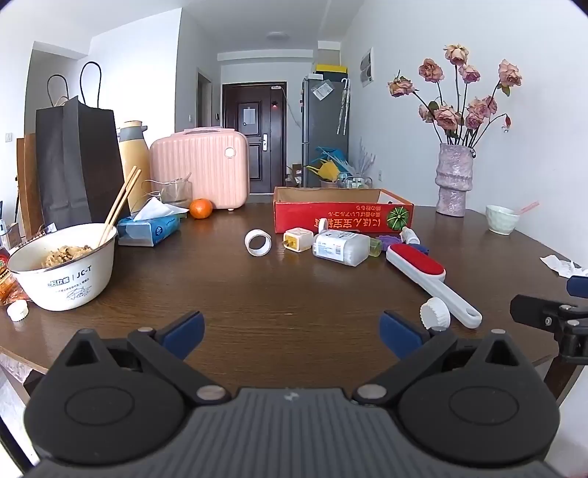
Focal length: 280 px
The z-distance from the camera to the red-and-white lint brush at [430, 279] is 14.3 inches.
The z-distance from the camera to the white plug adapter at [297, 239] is 19.9 inches.
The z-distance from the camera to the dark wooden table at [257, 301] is 14.1 inches.
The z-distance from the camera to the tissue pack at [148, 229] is 20.5 inches.
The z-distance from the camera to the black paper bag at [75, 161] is 14.3 inches.
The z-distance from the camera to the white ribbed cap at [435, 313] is 10.6 inches.
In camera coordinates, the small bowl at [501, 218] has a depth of 24.5 inches.
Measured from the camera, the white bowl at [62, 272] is 9.9 inches away.
